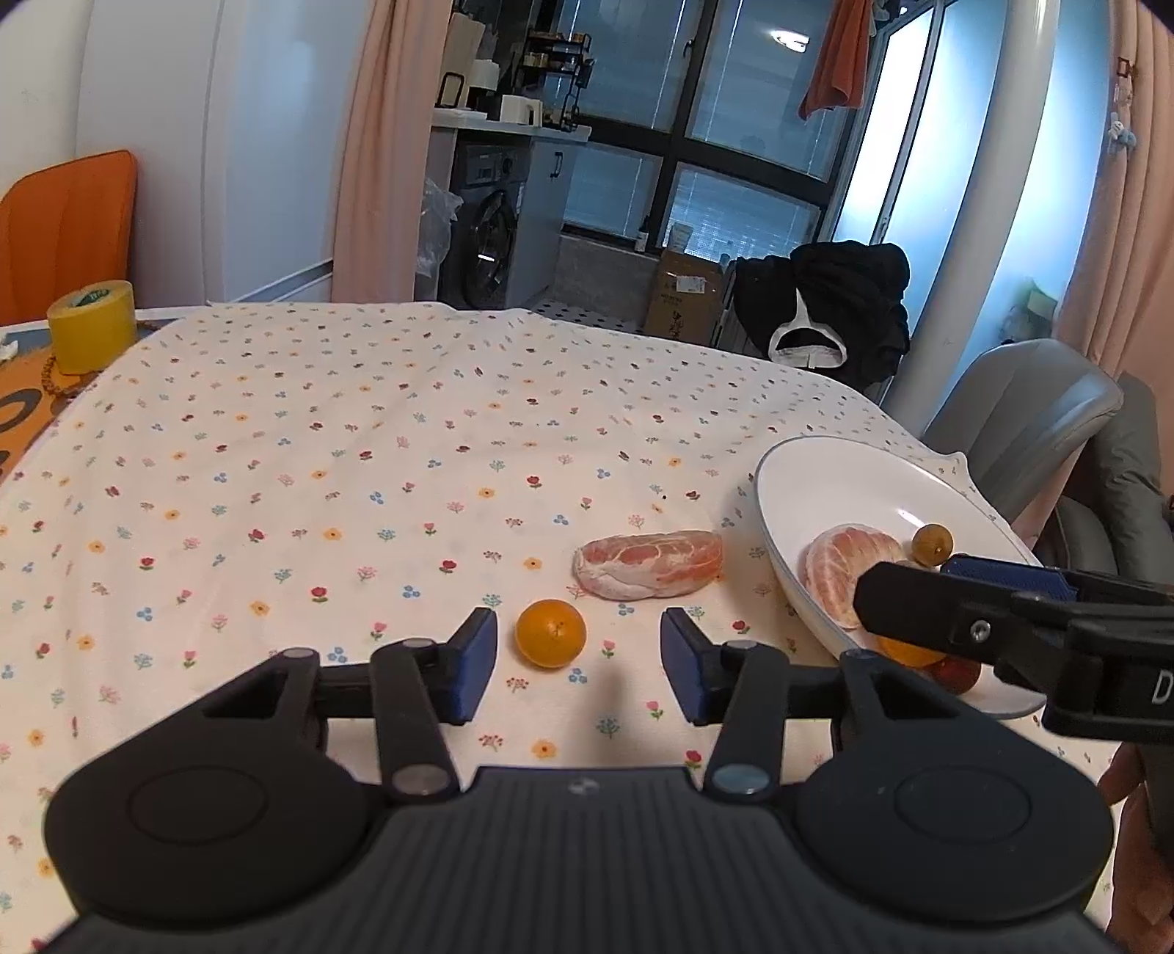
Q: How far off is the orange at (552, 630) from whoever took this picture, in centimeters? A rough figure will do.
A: 19 centimeters from the camera.
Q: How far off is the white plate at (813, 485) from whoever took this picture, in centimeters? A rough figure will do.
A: 30 centimeters from the camera.
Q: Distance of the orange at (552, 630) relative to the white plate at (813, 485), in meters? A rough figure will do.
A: Around 0.19 meters, point to point.
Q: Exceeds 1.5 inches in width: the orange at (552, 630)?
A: No.
